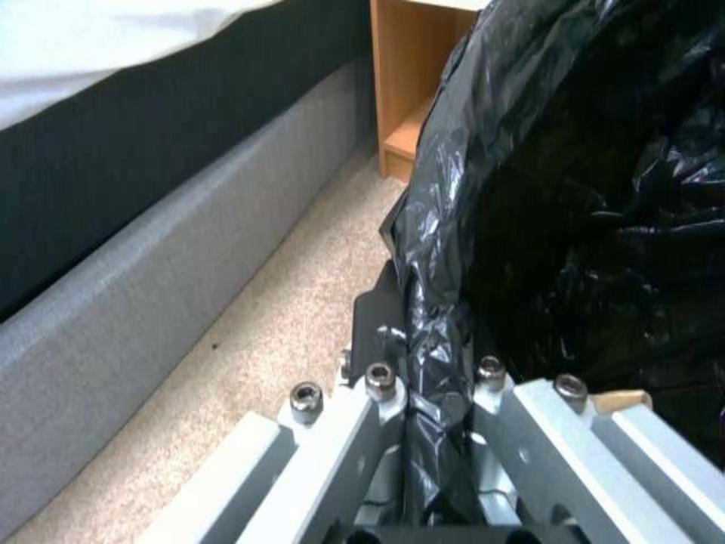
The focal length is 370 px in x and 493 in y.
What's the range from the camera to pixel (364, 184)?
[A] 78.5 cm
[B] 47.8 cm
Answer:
[A]
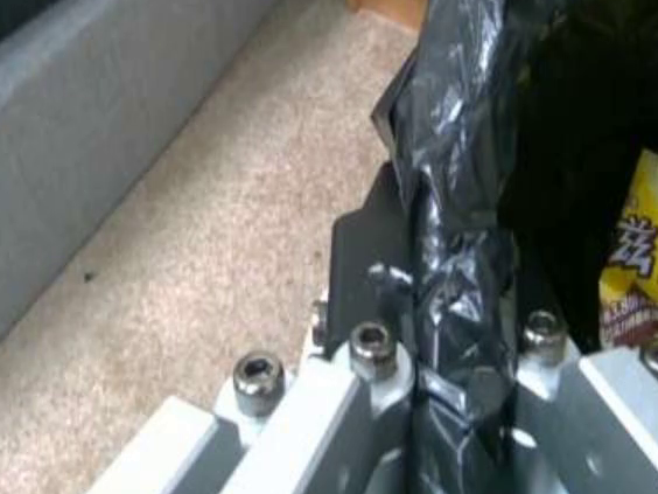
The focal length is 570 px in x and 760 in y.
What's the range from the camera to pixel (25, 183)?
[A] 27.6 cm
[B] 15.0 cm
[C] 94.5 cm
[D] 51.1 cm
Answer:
[D]
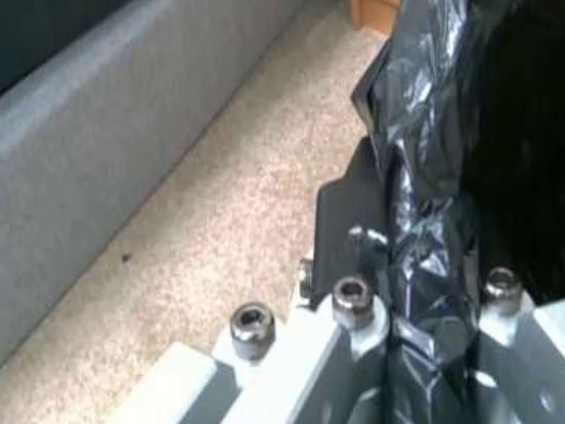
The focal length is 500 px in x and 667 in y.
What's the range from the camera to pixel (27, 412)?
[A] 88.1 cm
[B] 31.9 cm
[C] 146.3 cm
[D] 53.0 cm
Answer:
[D]
